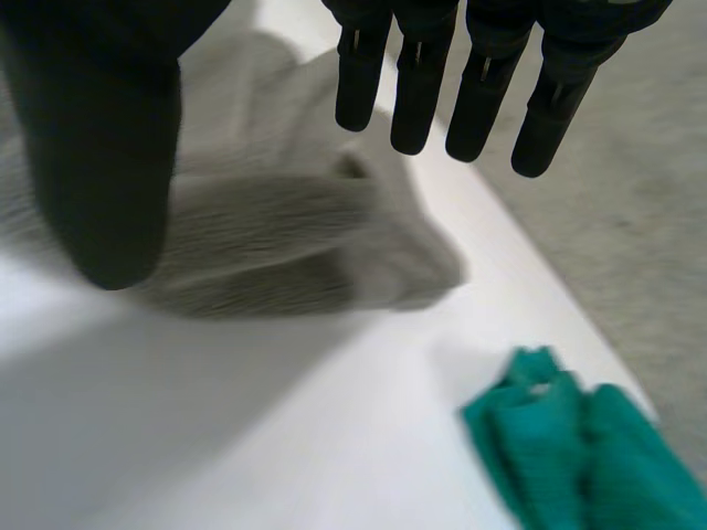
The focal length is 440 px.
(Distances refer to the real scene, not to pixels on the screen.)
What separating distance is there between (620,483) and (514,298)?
22.5 cm

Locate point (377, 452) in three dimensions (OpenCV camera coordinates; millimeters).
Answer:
(15, 106, 242)

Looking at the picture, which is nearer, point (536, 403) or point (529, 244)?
point (536, 403)

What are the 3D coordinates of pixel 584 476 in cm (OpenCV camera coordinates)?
(14.4, 13.1, 26.3)

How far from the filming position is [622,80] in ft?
1.675

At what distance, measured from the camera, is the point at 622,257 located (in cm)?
55.9

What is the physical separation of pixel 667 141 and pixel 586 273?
0.605 ft

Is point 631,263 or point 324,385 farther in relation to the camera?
point 631,263

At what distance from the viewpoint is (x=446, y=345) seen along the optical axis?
32.8 cm

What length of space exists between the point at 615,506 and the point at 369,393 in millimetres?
147

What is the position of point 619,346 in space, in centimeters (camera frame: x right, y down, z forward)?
(36.6, 11.5, 58.6)

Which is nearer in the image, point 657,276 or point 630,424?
point 630,424

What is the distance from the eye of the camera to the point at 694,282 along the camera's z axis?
20.59 inches

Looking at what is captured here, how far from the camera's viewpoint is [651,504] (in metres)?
0.226

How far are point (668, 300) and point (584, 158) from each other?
0.208 meters

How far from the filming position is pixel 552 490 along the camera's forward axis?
250 mm

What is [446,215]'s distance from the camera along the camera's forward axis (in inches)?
17.91

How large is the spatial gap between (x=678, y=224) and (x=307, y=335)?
502 millimetres

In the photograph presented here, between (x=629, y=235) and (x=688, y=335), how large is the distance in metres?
0.143

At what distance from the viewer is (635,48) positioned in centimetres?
49.6

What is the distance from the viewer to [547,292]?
54.4 cm
